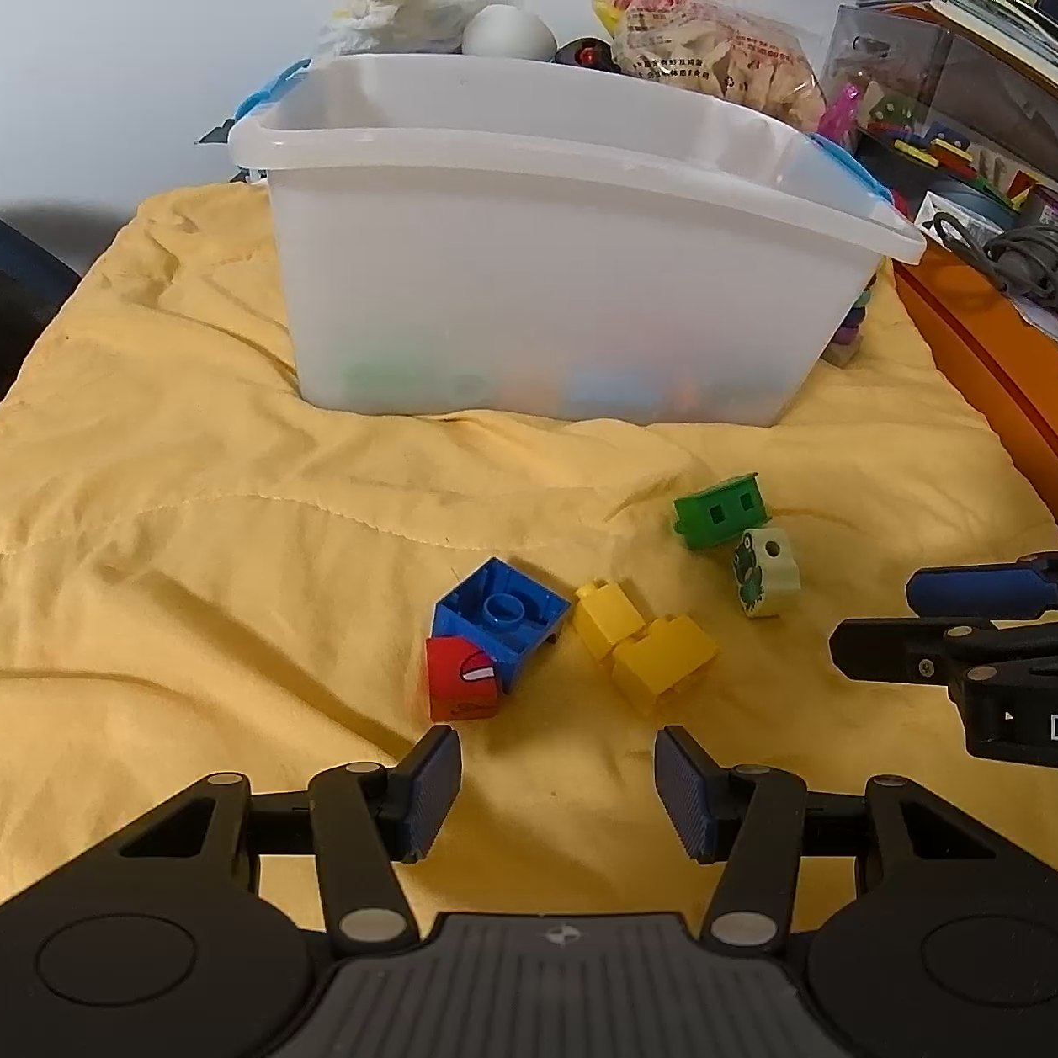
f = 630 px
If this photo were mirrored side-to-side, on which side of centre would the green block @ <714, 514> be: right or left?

left

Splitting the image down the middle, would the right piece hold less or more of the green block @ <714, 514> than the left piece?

more

